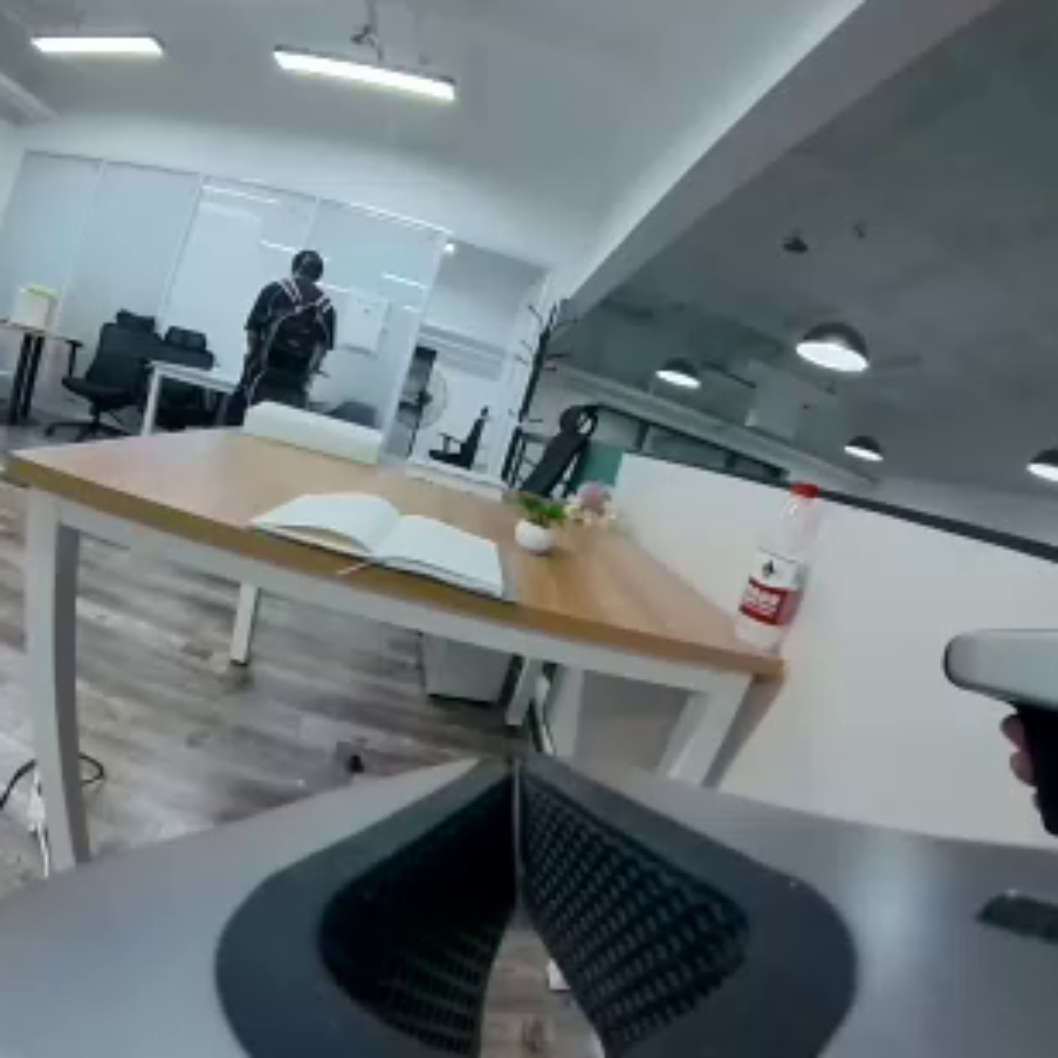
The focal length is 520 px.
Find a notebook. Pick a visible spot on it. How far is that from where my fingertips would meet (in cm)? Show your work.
Where the fingertips would meet: at (544, 743), depth ~ 11.0 cm
Notebook: at (427, 558), depth ~ 56.7 cm
Ahead = object depth - fingertip depth = 56.7 - 11.0 = 45.7 cm
Right of the fingertips ~ -9.8 cm
Down from the fingertips ~ 0.5 cm
Straight-line distance = sqrt(ahead**2 + right**2 + down**2) = sqrt(45.7**2 + (-9.8)**2 + 0.5**2) = 46.7 cm
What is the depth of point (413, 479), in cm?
113.0
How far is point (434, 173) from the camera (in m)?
3.721
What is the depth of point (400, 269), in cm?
388.6
